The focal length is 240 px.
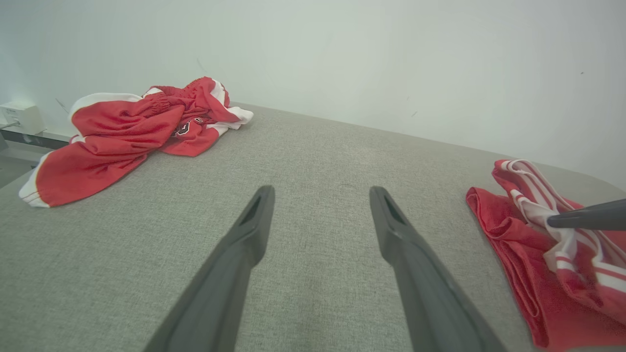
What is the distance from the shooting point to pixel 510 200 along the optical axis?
0.251m

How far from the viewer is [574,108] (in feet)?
1.959

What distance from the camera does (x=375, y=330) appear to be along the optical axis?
0.552ft

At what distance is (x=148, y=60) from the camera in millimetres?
608

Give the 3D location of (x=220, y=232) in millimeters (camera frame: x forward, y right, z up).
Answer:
(208, -82, -42)

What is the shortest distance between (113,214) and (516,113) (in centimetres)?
86.8

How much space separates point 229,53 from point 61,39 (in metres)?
0.473

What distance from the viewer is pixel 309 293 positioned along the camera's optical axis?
0.595 feet

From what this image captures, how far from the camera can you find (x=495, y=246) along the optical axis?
236 millimetres

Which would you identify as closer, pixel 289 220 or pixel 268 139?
pixel 289 220

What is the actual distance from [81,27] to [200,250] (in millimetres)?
788

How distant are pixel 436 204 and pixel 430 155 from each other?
145 mm

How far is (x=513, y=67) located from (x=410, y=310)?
0.755m

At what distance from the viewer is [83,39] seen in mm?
586

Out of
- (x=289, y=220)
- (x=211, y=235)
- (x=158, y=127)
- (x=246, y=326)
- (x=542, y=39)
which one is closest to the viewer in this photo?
(x=246, y=326)

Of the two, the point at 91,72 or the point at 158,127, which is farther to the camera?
the point at 91,72

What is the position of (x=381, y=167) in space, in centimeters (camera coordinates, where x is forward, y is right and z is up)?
(32.4, 9.3, 2.4)

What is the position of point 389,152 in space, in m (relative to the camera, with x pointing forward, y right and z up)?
(0.370, 0.119, 0.051)

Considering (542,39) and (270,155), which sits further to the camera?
(542,39)

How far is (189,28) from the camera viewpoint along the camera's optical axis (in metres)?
0.564

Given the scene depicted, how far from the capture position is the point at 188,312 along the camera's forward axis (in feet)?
0.183

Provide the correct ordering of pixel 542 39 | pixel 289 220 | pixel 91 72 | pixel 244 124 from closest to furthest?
pixel 289 220
pixel 244 124
pixel 542 39
pixel 91 72

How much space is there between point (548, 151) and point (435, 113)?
0.377 meters
